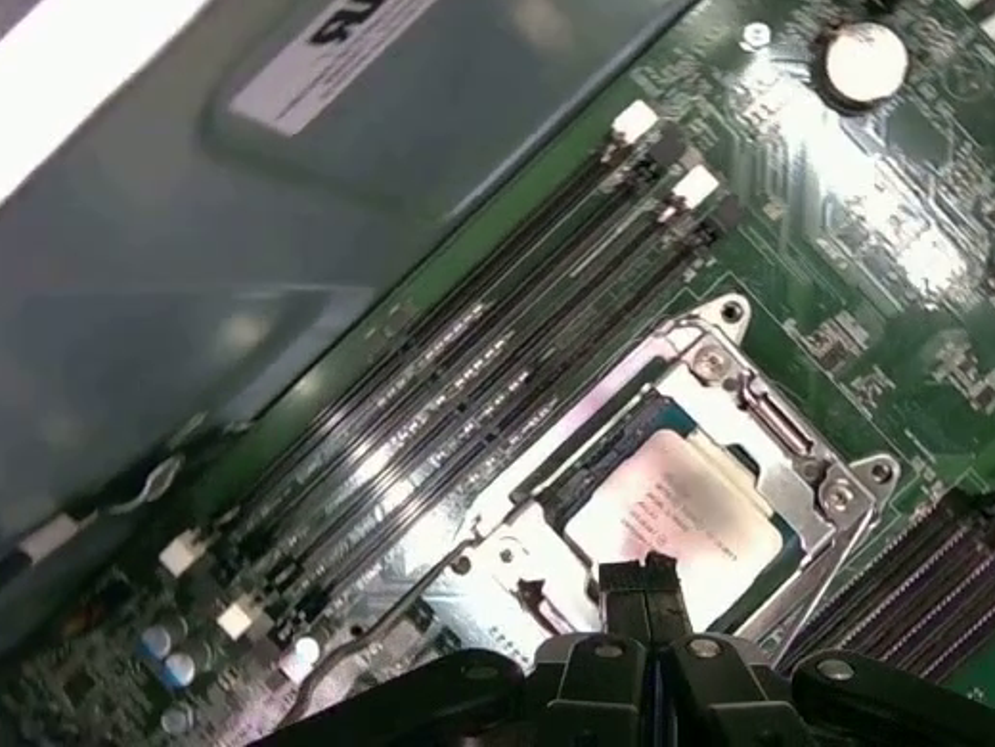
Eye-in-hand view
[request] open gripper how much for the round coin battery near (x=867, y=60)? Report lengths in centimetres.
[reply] 2.1 centimetres
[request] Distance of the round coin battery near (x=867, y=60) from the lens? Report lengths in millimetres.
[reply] 186 millimetres
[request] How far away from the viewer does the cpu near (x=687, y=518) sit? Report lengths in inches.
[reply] 7.3 inches
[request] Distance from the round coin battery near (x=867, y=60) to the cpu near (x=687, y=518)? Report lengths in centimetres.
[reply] 12.0 centimetres
